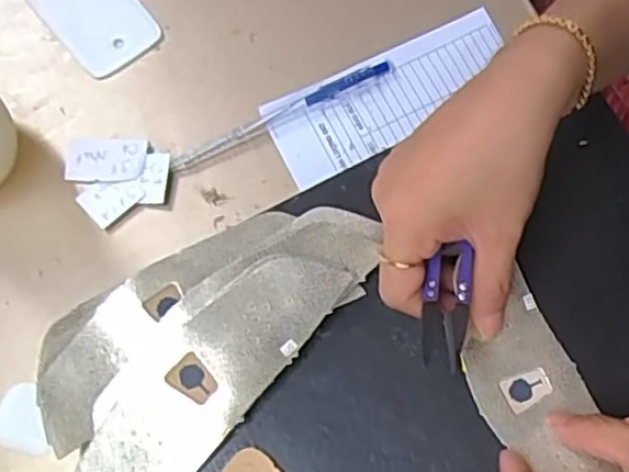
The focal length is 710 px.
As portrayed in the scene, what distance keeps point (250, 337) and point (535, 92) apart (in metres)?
0.175

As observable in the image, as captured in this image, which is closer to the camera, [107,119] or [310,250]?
[310,250]

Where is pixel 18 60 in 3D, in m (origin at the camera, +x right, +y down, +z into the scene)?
(-0.173, -0.103, 0.481)

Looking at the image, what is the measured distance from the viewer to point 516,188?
306 millimetres

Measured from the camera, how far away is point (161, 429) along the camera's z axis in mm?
349

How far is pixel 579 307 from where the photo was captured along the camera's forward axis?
1.128 feet

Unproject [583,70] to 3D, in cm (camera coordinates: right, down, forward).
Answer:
(12.2, -7.5, 31.4)

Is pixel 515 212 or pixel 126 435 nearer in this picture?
pixel 515 212

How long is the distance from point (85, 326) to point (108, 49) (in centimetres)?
18.4

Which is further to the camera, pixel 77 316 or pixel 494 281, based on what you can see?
pixel 77 316

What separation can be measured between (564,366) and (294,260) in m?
0.144

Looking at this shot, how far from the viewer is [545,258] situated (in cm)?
35.5

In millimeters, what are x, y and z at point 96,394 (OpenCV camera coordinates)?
(-103, 78, 362)

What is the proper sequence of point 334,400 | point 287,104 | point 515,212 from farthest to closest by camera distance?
point 287,104
point 334,400
point 515,212

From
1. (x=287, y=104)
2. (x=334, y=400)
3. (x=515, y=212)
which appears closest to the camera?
(x=515, y=212)

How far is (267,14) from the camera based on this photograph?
46.5 cm

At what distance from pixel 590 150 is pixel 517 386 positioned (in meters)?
0.137

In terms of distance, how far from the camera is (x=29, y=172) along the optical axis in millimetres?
454

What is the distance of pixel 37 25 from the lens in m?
0.487

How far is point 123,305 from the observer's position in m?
0.372

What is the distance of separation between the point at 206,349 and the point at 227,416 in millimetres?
34

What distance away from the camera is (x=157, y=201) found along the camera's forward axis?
1.408ft

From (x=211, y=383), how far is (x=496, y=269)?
147mm
